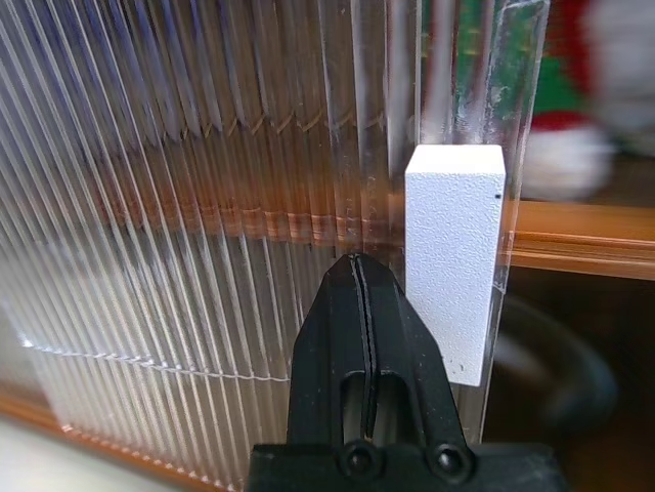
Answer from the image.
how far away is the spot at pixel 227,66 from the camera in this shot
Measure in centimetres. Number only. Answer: 12.0
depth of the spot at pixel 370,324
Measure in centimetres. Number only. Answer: 7.7
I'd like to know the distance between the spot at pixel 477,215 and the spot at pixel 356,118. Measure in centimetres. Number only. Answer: 4.5
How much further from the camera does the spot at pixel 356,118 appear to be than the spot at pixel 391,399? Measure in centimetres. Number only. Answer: 4.1
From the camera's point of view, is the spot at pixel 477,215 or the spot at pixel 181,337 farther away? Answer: spot at pixel 181,337
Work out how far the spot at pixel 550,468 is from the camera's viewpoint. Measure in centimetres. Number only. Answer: 6.0
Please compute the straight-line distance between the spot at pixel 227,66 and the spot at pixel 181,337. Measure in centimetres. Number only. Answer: 13.2
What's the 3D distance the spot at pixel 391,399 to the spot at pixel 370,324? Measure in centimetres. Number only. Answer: 1.4
